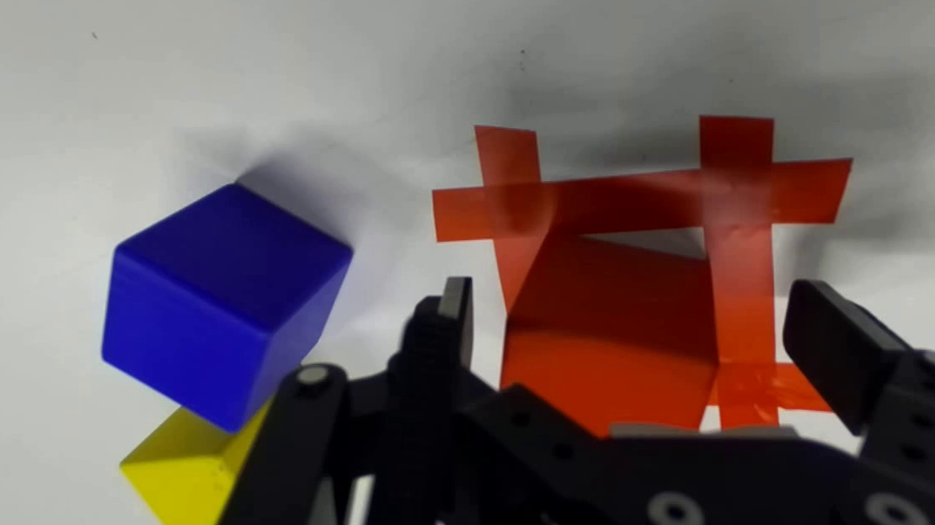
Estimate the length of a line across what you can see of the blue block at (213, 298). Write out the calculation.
Physical span ≈ 6.8 cm
Edges: (161, 392), (269, 201)
Apparent span = √((269 − 161)² + (392 − 201)²) = 219 px
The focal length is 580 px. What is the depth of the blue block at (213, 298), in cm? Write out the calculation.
Distance from the camera = focal length × physical span ÷ apparent span = 580 × 6.8 ÷ 219 = 18.0 cm
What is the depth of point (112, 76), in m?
0.195
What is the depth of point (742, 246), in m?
0.167
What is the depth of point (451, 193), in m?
0.183
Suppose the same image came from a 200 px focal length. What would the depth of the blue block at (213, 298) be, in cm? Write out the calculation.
Distance from the camera = focal length × physical span ÷ apparent span = 200 × 6.8 ÷ 219 = 6.2 cm
